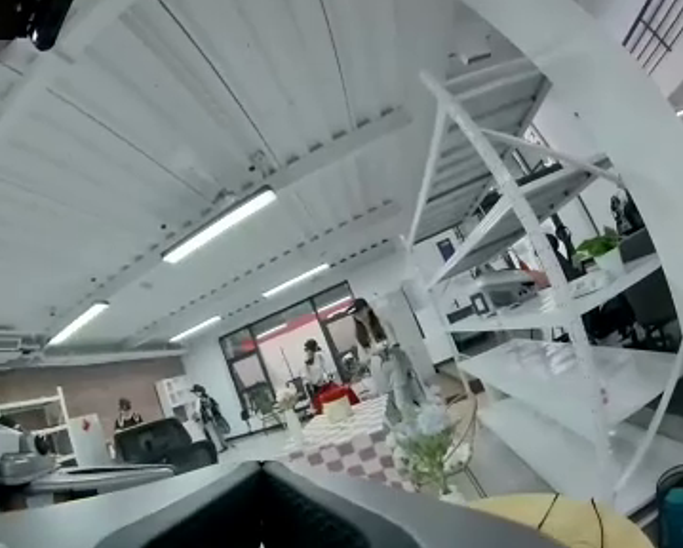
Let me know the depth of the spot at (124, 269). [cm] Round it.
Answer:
264cm
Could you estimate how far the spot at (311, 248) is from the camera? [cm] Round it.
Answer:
453cm
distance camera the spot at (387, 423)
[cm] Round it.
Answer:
145cm
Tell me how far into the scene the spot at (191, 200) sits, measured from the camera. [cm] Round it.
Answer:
236cm
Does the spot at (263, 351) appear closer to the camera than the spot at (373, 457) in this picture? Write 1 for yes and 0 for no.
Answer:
0
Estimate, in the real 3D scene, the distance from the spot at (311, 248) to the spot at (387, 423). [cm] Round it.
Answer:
339cm
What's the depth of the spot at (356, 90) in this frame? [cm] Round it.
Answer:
218cm
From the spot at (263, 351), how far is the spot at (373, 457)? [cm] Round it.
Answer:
330cm
